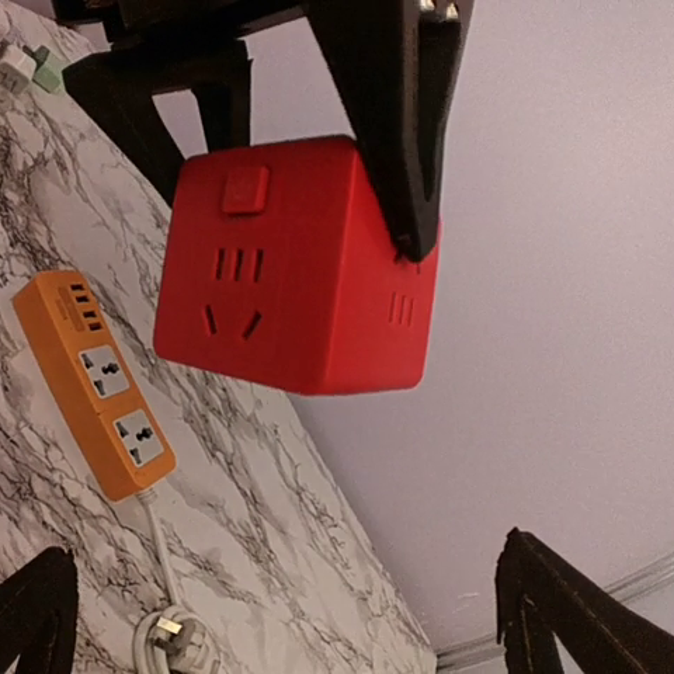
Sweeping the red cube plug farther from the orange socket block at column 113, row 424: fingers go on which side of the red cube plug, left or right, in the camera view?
left
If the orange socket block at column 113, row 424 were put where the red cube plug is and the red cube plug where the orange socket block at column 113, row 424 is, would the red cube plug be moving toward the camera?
no
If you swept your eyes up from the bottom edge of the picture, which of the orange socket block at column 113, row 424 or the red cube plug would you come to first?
the orange socket block
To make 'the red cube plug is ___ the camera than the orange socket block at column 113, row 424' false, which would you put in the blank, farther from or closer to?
farther from
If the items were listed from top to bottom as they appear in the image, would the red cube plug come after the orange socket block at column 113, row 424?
no
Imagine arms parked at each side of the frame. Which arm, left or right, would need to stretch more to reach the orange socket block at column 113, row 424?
right
